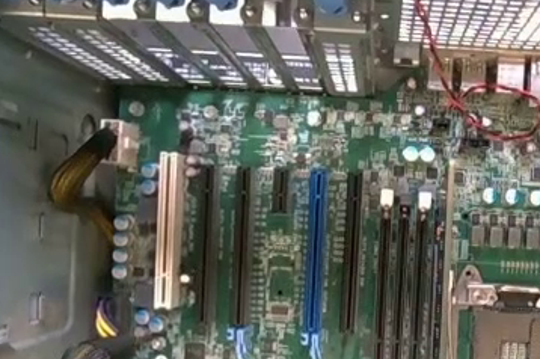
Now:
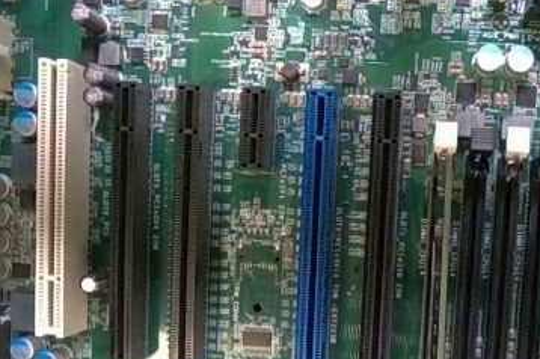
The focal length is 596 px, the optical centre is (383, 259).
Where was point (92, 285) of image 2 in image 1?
[187, 279]
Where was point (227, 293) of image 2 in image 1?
[262, 284]
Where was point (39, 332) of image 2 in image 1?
[156, 306]
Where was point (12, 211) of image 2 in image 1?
[135, 237]
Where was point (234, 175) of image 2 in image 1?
[267, 216]
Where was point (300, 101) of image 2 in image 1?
[306, 175]
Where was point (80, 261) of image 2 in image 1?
[178, 266]
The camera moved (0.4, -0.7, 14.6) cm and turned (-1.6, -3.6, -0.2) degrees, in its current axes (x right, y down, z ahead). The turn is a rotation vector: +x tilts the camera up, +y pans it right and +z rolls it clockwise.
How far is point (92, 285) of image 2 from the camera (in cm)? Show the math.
Same point in image 1: (187, 279)
Lens distortion: small
Corrected for the turn = (187, 279) rotated by (1.6, 3.6, 0.2) degrees = (228, 262)
Parallax in x = 228 - 92 = 136 px
Pixels from centre = 228 - 383 = -155 px
Depth = (focal length × move right - pixels from centre × move ahead) / parallax = (596 × 0.4 - (-155) × 14.6) / 136 = (238.4 - (-2263)) / 136 = 2501.4 / 136 = 18.4 cm
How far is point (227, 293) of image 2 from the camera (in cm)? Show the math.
Same point in image 1: (262, 284)
Lens distortion: small
Corrected for the turn = (262, 284) rotated by (1.6, 3.6, 0.2) degrees = (301, 267)
Parallax in x = 301 - 227 = 74 px
Pixels from centre = 301 - 383 = -82 px
Depth = (focal length × move right - pixels from centre × move ahead) / parallax = (596 × 0.4 - (-82) × 14.6) / 74 = (238.4 - (-1197.2)) / 74 = 1435.6 / 74 = 19.4 cm
